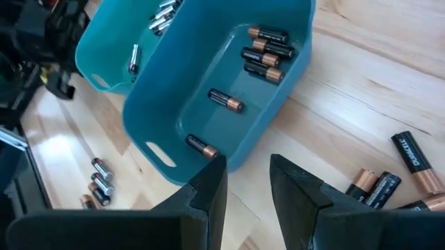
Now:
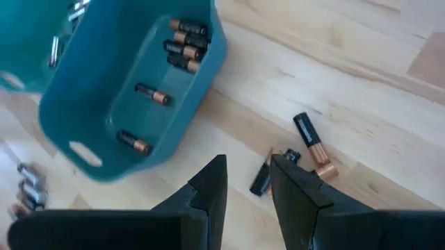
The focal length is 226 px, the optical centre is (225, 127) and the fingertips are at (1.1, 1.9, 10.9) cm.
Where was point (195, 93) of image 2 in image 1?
[277, 101]
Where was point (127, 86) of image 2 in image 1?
[200, 91]
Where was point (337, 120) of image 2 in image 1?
out of view
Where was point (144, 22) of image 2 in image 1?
[222, 29]
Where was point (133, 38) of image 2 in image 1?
[210, 45]
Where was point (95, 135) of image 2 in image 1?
[167, 138]
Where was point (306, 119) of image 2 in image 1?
[411, 140]
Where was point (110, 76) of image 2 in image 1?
[185, 80]
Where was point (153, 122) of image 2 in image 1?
[224, 129]
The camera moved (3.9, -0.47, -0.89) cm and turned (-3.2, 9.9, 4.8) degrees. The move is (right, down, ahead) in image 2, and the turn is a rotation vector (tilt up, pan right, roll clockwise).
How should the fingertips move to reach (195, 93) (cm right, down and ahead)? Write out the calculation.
In image 1: (277, 101)
Lens distortion: small
Corrected for the turn = (277, 101) rotated by (3.2, -9.9, -4.8) degrees = (235, 86)
Disparity in x = 235 - 195 = 40 px
Pixels from centre = 235 - 225 = 10 px
Depth = (focal length * move right - pixels from centre * move ahead) / disparity = (226 * 3.9 - 10 * (-0.89)) / 40 = (881.4 - (-8.9)) / 40 = 890.3 / 40 = 22.3 cm
Right of the camera = (x - centre x) * depth / focal length = (195 - 225) * 22.3 / 226 = -3.0 cm
Down from the camera = (y - centre y) * depth / focal length = (93 - 127) * 22.3 / 226 = -3.4 cm
Offset = (right, down, depth) - fingertips = (-3.0, -3.4, 22.3) - (1.1, 1.9, 10.9) = (-4.1, -5.3, 11.4) cm
Between the fingers? no
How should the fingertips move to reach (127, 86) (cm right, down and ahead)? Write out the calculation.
In image 1: (200, 91)
Lens distortion: small
Corrected for the turn = (200, 91) rotated by (3.2, -9.9, -4.8) degrees = (155, 80)
Disparity in x = 155 - 127 = 28 px
Pixels from centre = 155 - 225 = -70 px
Depth = (focal length * move right - pixels from centre * move ahead) / disparity = (226 * 3.9 - (-70) * (-0.89)) / 28 = (881.4 - 62.3) / 28 = 819.1 / 28 = 29.3 cm
Right of the camera = (x - centre x) * depth / focal length = (127 - 225) * 29.3 / 226 = -12.7 cm
Down from the camera = (y - centre y) * depth / focal length = (86 - 127) * 29.3 / 226 = -5.3 cm
Offset = (right, down, depth) - fingertips = (-12.7, -5.3, 29.3) - (1.1, 1.9, 10.9) = (-13.8, -7.2, 18.4) cm
Between the fingers? no
